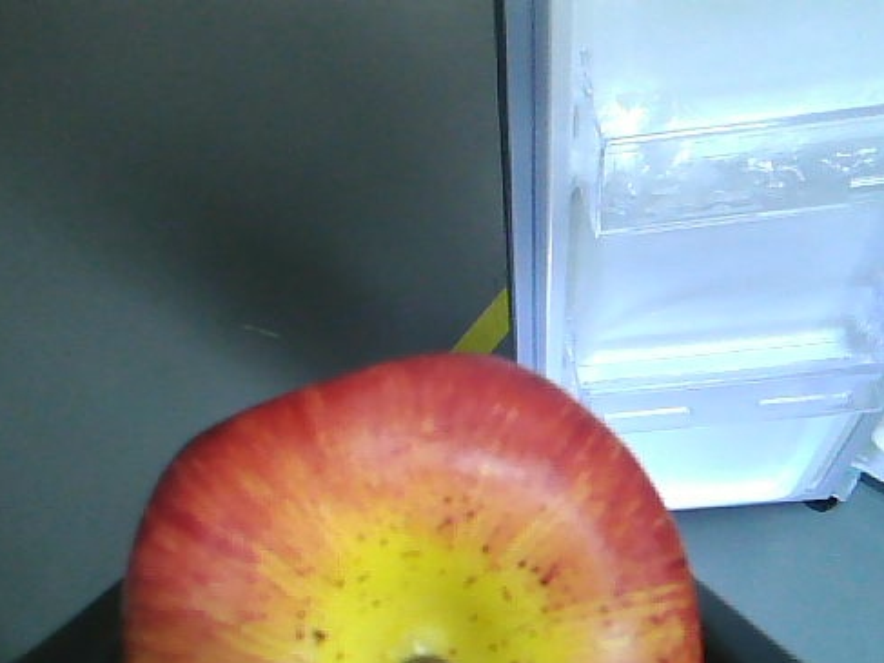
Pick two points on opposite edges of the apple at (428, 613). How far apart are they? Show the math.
Actual span ≈ 6.1 cm
Edges: (124, 613), (696, 613)
Span in the image = 696 - 124 = 572 px
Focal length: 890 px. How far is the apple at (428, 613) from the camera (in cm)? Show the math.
Depth = focal length * actual span / span in the image = 890 * 6.1 / 572 = 9.5 cm
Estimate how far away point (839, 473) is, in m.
1.067
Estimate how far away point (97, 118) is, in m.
1.802
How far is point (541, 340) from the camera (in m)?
0.786
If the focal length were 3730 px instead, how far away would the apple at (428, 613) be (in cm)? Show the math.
Depth = focal length * actual span / span in the image = 3730 * 6.1 / 572 = 39.8 cm
